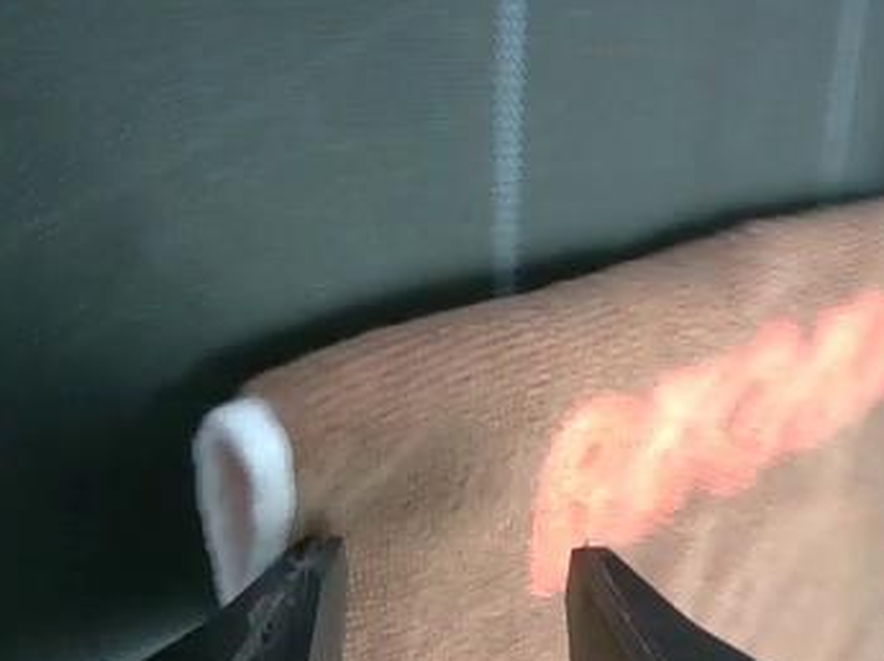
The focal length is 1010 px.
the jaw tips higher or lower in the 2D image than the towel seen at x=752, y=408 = lower
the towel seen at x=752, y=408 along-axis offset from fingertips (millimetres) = 59
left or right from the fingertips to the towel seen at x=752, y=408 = right
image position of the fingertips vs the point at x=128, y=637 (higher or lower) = higher
